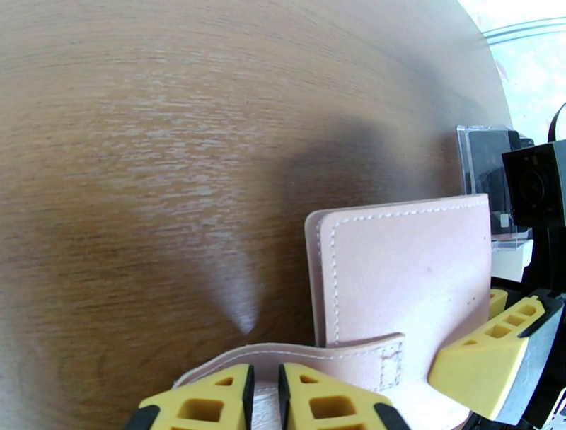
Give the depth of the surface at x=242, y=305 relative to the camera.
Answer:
0.090 m
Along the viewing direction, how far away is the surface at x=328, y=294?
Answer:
0.085 m
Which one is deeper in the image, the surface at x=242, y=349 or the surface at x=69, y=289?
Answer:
The surface at x=242, y=349
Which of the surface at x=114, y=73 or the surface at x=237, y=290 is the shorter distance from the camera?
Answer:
The surface at x=114, y=73
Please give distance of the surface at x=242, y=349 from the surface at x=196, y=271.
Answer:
0.028 m
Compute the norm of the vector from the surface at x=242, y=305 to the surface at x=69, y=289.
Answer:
0.052 m
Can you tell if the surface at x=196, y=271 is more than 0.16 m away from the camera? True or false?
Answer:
False
